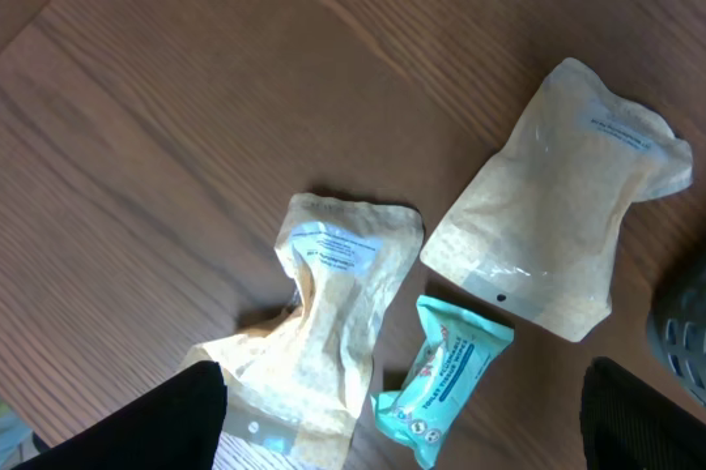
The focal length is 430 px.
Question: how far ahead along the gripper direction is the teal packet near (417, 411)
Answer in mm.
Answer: 160 millimetres.

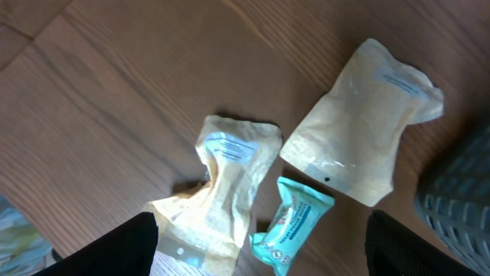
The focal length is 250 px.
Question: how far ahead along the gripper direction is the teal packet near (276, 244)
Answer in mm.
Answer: 157 millimetres.

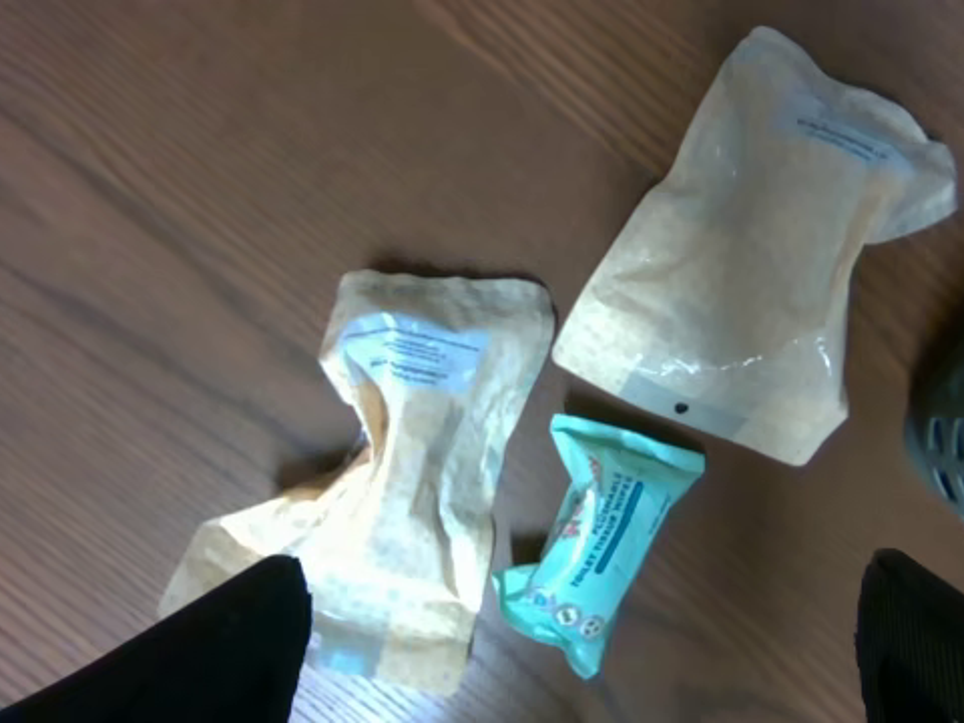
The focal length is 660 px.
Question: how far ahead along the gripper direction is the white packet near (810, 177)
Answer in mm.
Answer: 261 millimetres.

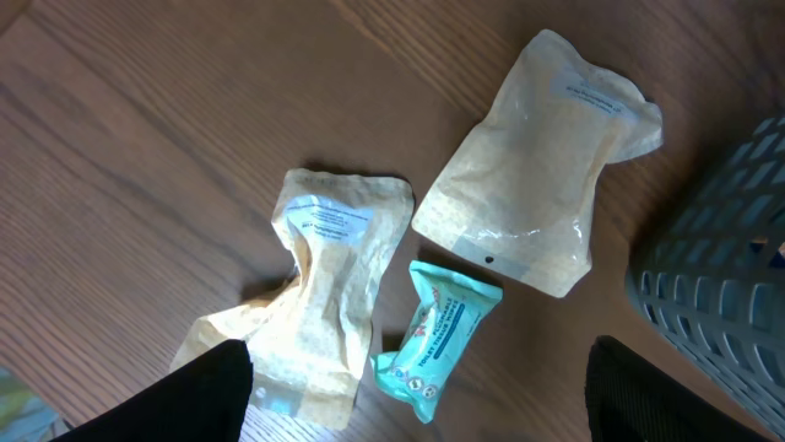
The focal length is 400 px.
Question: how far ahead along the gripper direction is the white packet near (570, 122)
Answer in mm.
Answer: 257 millimetres.

